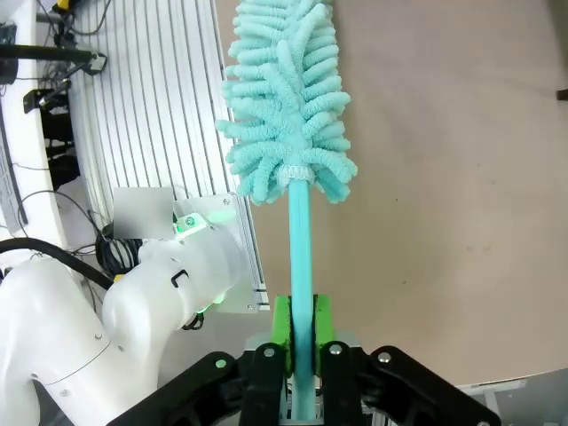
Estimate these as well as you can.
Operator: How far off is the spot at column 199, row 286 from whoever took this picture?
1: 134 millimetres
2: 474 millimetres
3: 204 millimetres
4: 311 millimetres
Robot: 2
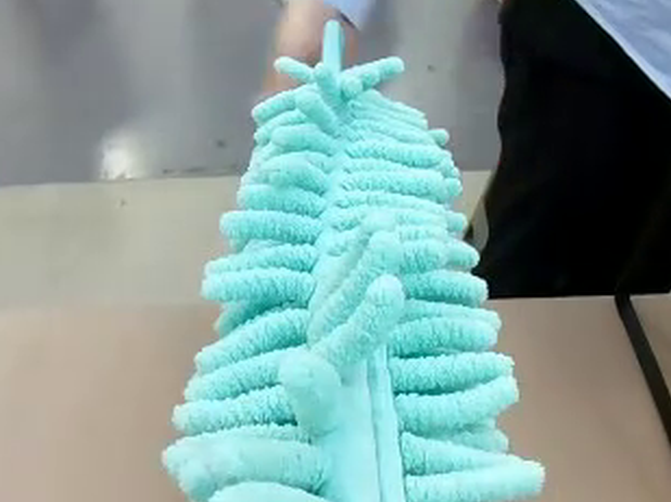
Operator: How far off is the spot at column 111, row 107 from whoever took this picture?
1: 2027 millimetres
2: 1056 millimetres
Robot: 1
